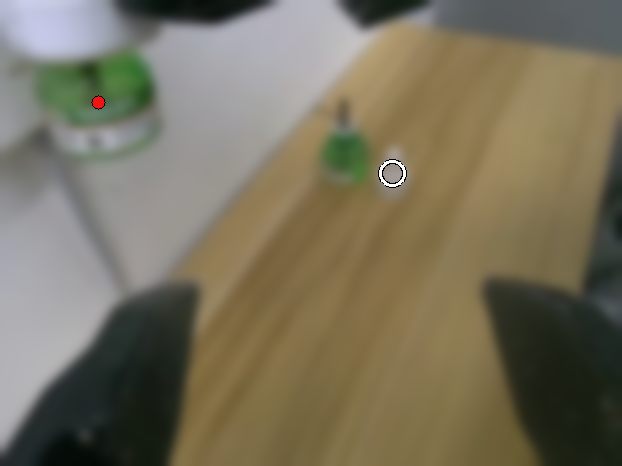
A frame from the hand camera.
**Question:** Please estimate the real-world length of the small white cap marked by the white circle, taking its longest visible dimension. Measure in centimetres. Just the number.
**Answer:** 4.3

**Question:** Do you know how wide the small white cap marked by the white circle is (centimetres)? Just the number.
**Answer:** 2.7

